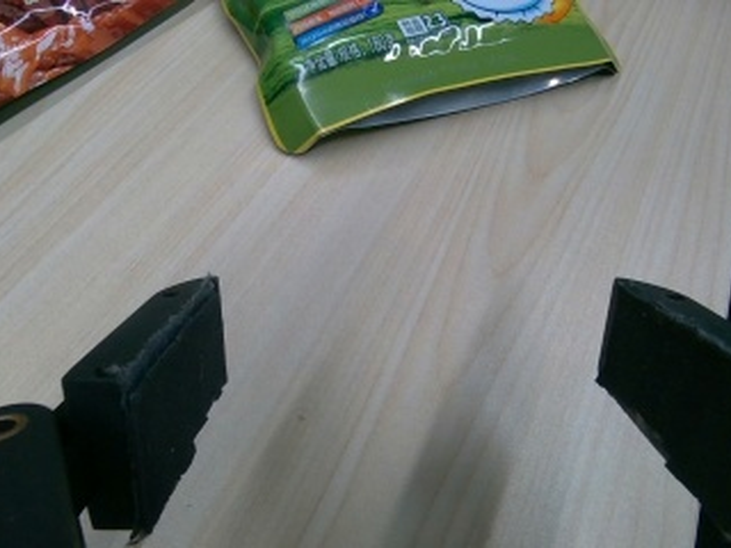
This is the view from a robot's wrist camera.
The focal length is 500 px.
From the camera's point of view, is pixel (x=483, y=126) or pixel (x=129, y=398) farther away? pixel (x=483, y=126)
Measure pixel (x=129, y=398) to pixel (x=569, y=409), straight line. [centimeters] 11.1
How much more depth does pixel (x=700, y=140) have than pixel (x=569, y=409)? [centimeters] 5.3
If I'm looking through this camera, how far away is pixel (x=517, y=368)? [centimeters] 13.6
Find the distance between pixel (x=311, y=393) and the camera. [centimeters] 13.0
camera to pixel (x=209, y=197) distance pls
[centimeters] 15.9
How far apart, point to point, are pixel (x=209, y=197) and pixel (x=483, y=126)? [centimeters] 10.0
